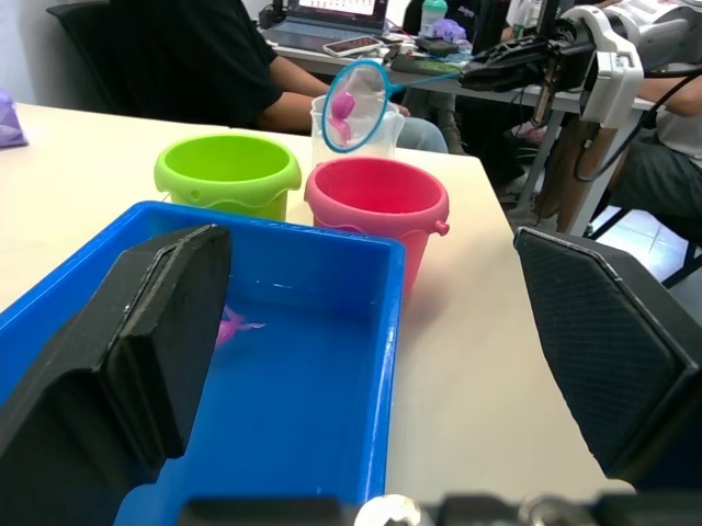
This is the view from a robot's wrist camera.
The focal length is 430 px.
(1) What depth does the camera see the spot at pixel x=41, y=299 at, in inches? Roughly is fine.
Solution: 9 inches
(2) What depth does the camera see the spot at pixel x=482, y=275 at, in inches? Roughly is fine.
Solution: 15 inches
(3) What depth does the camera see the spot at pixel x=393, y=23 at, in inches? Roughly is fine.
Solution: 59 inches
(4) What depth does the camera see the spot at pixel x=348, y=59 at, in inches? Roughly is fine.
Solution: 42 inches
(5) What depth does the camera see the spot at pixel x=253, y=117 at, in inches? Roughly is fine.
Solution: 34 inches
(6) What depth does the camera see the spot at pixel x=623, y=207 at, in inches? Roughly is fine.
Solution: 49 inches
